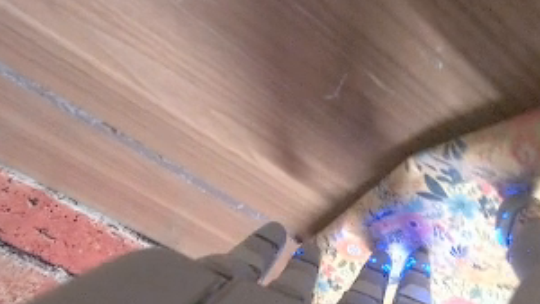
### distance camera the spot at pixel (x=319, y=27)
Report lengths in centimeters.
13.7 centimeters.

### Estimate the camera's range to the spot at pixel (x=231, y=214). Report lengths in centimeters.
32.7 centimeters.

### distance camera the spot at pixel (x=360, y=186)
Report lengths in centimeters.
19.7 centimeters.

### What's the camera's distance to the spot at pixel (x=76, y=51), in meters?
0.229 meters.

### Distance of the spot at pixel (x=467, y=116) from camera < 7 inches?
Yes.

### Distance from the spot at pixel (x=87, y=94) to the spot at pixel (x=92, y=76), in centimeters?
2.6 centimeters.

